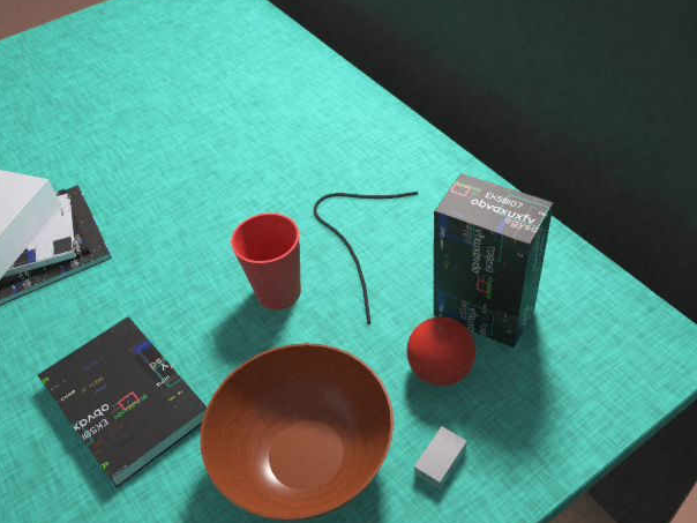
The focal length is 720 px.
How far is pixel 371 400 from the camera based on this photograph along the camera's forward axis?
767mm

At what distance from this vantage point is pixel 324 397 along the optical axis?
802 mm

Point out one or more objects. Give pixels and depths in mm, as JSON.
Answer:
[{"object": "box", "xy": [488, 256], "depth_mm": 752}, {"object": "bowl", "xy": [297, 432], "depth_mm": 791}, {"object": "book", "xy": [124, 400], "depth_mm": 817}, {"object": "block", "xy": [440, 457], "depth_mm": 741}]

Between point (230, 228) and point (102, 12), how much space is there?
27.35 inches

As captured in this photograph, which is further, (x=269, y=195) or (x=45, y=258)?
(x=269, y=195)

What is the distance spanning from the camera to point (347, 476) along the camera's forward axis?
747mm

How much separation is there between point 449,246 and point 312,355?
0.191m

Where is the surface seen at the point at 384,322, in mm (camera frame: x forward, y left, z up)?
(883, -45, -75)

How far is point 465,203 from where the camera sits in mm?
751

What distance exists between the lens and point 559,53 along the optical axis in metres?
0.958

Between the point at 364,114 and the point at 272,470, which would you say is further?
the point at 364,114

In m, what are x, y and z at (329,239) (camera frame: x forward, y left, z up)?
(0.983, 0.026, 0.030)

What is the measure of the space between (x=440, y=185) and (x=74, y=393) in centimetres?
55.3

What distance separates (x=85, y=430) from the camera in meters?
0.796

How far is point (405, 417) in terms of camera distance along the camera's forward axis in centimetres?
79.5

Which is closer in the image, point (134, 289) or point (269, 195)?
point (134, 289)

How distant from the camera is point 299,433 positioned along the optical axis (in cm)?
79.0

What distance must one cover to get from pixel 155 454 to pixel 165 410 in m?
0.047
